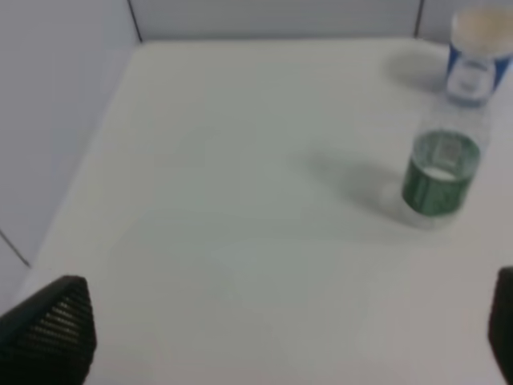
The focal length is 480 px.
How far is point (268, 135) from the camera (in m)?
0.583
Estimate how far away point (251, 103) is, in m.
0.633
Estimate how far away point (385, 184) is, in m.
0.512
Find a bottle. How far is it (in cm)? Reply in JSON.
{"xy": [451, 140], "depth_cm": 39.1}
